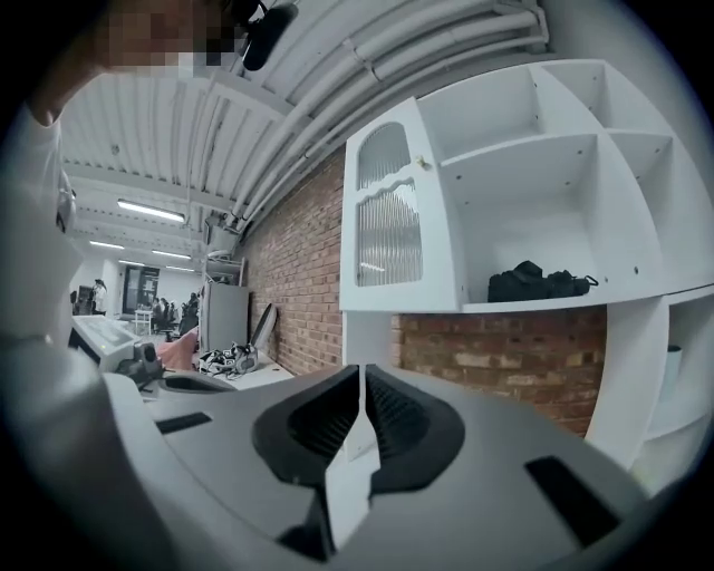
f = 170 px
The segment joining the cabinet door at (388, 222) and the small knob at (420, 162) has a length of 0.162m.
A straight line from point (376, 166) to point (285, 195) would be 1.765m long.
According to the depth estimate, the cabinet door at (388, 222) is 0.394m from the camera.
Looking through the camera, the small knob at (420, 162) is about 0.328m away.
